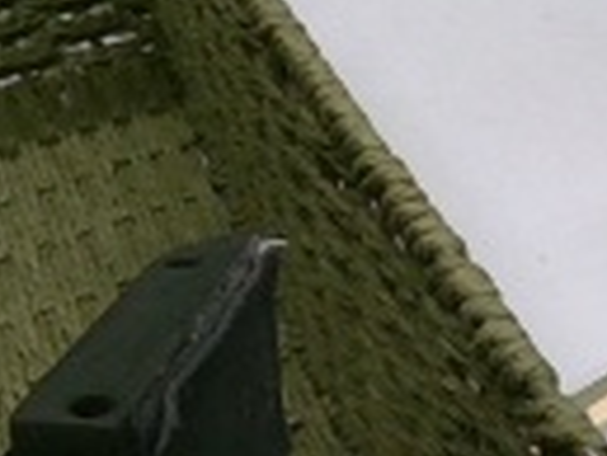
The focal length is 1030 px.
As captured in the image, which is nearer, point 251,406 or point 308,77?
point 251,406

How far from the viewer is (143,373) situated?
0.263ft

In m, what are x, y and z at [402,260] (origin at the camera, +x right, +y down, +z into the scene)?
(0.016, 0.005, 0.163)

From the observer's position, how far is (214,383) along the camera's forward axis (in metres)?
0.088

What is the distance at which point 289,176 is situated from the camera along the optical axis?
0.737 feet

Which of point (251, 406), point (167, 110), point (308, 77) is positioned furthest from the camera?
point (167, 110)

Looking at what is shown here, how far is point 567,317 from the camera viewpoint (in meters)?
0.290

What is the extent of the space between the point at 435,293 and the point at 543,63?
0.253 metres

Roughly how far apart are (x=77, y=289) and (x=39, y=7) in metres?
0.113

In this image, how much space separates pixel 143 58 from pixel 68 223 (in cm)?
8.2

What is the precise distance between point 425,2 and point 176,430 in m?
0.364

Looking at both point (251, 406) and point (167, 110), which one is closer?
point (251, 406)

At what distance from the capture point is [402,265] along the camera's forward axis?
0.535 feet

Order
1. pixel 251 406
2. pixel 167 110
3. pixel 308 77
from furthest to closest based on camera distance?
1. pixel 167 110
2. pixel 308 77
3. pixel 251 406

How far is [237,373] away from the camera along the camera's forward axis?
0.306 feet

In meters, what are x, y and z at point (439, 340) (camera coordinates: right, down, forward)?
(0.021, 0.017, 0.154)

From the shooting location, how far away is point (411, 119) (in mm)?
368

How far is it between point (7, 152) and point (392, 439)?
20.6cm

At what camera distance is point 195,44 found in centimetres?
29.8

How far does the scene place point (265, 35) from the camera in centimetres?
20.3

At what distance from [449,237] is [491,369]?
23 mm

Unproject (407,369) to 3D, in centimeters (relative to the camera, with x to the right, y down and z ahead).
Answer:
(1.9, 2.5, 18.1)
